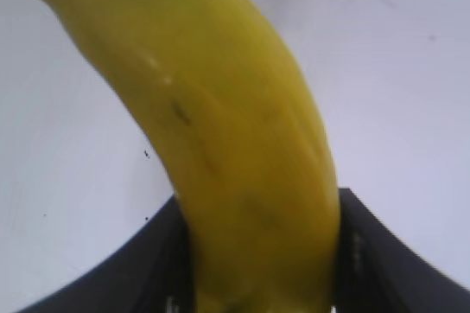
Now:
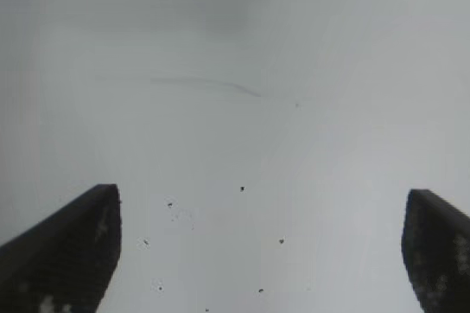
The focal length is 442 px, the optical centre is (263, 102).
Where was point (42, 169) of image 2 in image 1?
[45, 51]
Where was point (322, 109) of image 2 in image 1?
[383, 82]
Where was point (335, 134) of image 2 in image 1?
[386, 113]
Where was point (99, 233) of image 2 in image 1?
on the gripper
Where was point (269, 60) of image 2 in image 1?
[346, 9]
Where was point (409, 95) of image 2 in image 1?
out of view
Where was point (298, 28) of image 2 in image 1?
out of view
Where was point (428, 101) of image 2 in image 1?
out of view
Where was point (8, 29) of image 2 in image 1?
out of view
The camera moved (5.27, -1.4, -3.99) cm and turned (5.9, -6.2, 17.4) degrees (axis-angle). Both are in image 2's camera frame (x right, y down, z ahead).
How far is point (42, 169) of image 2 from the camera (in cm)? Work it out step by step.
Same point in image 1: (45, 51)
Lens distortion: small
Corrected for the turn = (45, 51) rotated by (-5.9, 6.2, -17.4) degrees = (103, 155)
Shift in x = 103 - 42 = 61 px
Pixels from centre = 103 - 263 = -160 px
Depth = (focal length × move right - pixels from centre × move ahead) / shift = (442 × 5.27 - (-160) × (-3.99)) / 61 = (2329.34 - 638.4) / 61 = 1690.94 / 61 = 27.7 cm
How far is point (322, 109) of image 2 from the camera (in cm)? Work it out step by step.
Same point in image 1: (383, 82)
Lens distortion: small
Corrected for the turn = (383, 82) rotated by (-5.9, 6.2, -17.4) degrees = (430, 84)
Shift in x = 430 - 322 = 108 px
Pixels from centre = 430 - 263 = 167 px
Depth = (focal length × move right - pixels from centre × move ahead) / shift = (442 × 5.27 - 167 × (-3.99)) / 108 = (2329.34 - (-666.33)) / 108 = 2995.67 / 108 = 27.7 cm
